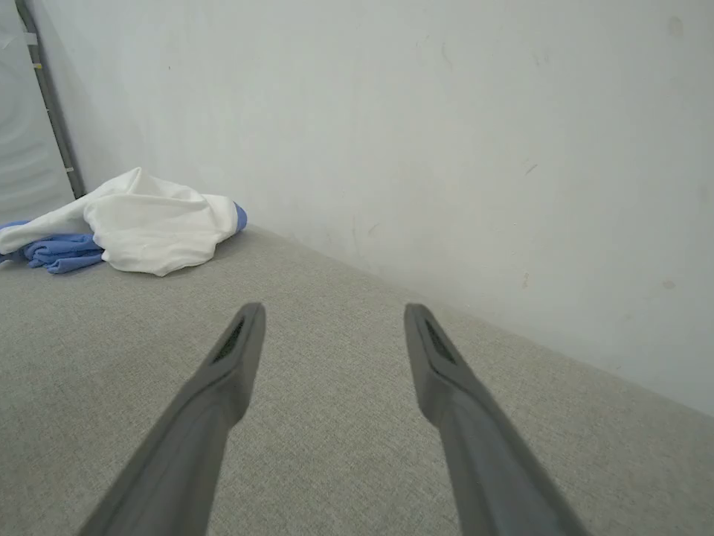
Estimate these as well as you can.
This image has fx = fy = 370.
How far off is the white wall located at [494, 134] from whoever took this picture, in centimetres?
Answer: 40.6
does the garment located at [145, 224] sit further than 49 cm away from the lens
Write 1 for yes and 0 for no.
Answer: 0
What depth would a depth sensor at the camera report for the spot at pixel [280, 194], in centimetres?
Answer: 68.3
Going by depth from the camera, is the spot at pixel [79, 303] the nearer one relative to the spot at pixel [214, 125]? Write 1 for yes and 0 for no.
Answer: 1
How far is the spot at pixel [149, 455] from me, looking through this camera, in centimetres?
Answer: 6.1
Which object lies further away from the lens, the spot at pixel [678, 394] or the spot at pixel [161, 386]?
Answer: spot at pixel [678, 394]
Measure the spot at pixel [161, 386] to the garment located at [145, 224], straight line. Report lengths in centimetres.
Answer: 22.0
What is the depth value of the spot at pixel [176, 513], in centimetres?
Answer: 5.5
